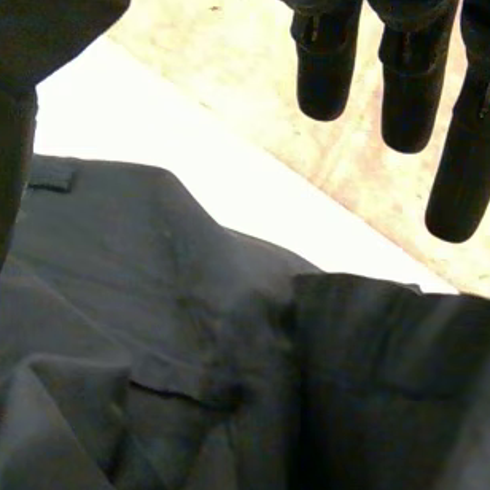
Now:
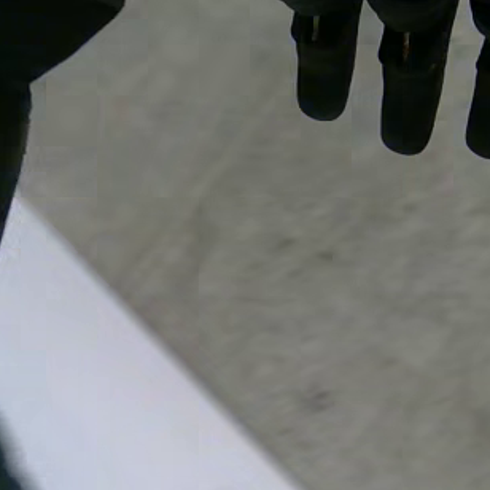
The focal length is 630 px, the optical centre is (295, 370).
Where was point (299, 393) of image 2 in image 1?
out of view
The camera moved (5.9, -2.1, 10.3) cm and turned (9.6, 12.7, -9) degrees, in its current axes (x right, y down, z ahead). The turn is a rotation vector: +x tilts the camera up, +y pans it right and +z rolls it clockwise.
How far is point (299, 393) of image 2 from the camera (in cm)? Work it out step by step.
Same point in image 1: out of view, so can't triangulate
Depth by eye ≈ 55.5 cm
